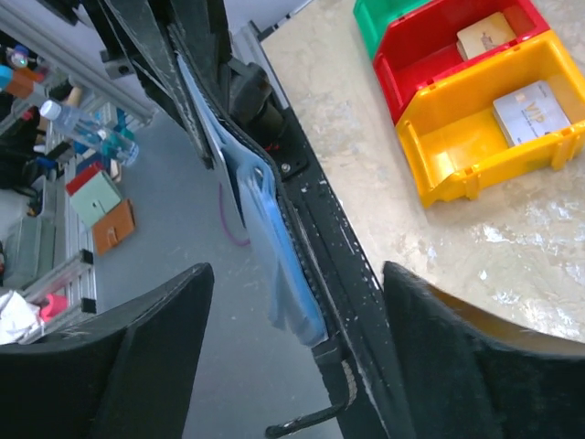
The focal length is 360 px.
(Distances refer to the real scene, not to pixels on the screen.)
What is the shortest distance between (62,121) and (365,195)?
56.1cm

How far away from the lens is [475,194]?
404mm

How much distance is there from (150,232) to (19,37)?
0.378 metres

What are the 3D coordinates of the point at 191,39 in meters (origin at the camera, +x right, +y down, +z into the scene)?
(-0.051, -0.088, 0.169)

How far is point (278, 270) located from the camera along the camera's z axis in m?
0.120

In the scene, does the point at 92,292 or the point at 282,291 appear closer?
the point at 282,291

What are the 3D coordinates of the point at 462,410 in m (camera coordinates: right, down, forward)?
(0.035, 0.040, 0.077)

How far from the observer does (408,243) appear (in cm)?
44.3

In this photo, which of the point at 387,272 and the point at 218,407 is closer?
the point at 387,272

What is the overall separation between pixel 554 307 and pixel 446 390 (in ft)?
1.144

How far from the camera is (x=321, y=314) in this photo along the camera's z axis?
0.387 ft

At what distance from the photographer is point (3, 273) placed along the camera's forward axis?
87.13 inches

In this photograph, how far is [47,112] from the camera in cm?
62.8

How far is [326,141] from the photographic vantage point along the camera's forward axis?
1.810 feet

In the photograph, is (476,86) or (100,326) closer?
(100,326)

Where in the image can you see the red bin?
(430, 55)

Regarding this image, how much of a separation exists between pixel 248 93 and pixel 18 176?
9.302ft

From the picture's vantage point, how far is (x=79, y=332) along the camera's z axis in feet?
0.246
